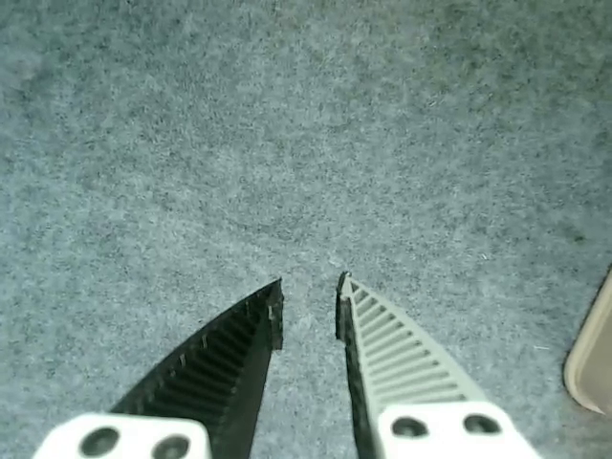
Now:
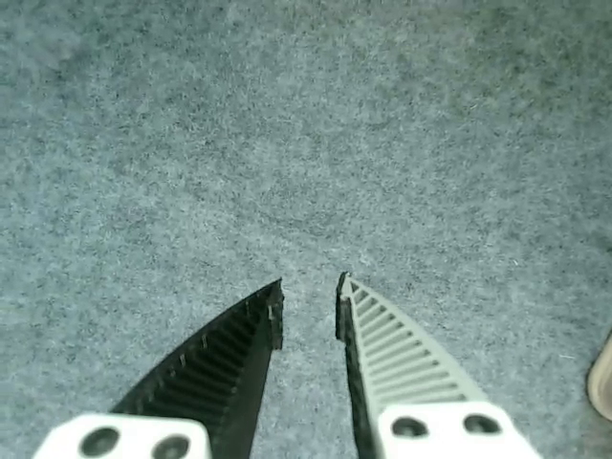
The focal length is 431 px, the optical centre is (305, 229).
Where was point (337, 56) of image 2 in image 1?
[294, 62]
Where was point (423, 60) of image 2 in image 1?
[379, 61]
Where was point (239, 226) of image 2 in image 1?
[208, 234]
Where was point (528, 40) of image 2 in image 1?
[483, 35]
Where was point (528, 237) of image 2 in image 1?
[494, 230]
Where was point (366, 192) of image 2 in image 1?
[331, 194]
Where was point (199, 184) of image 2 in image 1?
[166, 194]
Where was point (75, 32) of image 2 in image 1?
[36, 51]
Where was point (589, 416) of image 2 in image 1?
[568, 406]
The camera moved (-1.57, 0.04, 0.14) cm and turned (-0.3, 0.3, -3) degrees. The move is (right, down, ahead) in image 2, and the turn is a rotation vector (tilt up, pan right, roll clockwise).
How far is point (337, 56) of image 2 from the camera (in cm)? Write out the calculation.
In image 1: (294, 62)
Lens distortion: small
With the camera's turn undone = (294, 62) rotated by (0.3, -0.3, 3) degrees = (301, 59)
Disparity in x = 301 − 337 = -36 px
Pixels from centre = 301 − 305 = -4 px
Depth = (focal length × move right − pixels from centre × move ahead) / disparity = (431 × (-1.57) − (-4) × 0.14) / (-36) = (-676.67 − (-0.56)) / (-36) = -676.11 / (-36) = 18.8 cm
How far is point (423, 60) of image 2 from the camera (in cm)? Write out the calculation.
In image 1: (379, 61)
Lens distortion: small
With the camera's turn undone = (379, 61) rotated by (0.3, -0.3, 3) degrees = (386, 63)
Disparity in x = 386 − 423 = -37 px
Pixels from centre = 386 − 305 = 81 px
Depth = (focal length × move right − pixels from centre × move ahead) / disparity = (431 × (-1.57) − 81 × 0.14) / (-37) = (-676.67 − 11.34) / (-37) = -688.01 / (-37) = 18.6 cm
